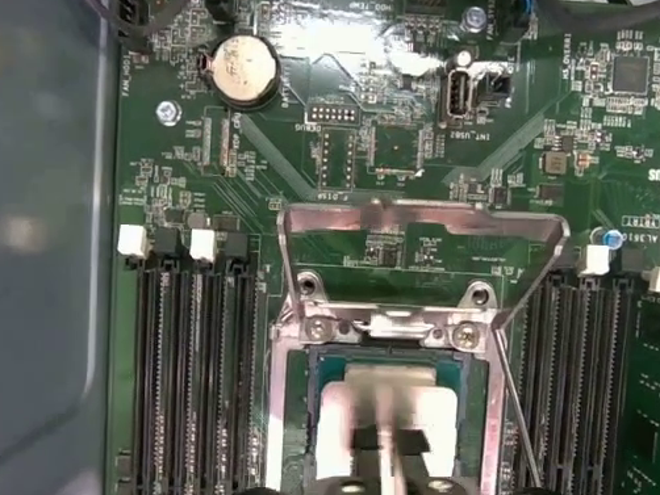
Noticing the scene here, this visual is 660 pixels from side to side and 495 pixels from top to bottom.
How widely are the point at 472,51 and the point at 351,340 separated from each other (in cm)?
10.0

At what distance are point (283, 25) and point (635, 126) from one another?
0.390 ft

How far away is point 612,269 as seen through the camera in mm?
152

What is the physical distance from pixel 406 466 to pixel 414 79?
11.6 centimetres

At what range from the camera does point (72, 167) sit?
0.499ft

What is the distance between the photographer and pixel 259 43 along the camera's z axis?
161mm

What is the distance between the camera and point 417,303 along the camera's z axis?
16.8 centimetres

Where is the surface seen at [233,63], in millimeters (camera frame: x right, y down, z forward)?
(-30, -57, 162)

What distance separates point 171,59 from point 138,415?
115 millimetres

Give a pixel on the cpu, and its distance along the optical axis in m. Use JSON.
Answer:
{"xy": [393, 393], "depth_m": 0.162}

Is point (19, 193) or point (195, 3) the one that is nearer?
point (19, 193)

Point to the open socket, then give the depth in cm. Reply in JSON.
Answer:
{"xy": [292, 457], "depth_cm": 17.0}

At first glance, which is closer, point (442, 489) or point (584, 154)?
point (442, 489)

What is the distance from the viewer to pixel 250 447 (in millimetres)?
171

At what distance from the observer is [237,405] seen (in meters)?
0.17

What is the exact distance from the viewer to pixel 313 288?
0.555 feet

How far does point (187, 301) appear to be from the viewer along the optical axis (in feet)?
0.55

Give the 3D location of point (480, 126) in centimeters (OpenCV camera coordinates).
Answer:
(4.9, -3.9, 16.6)
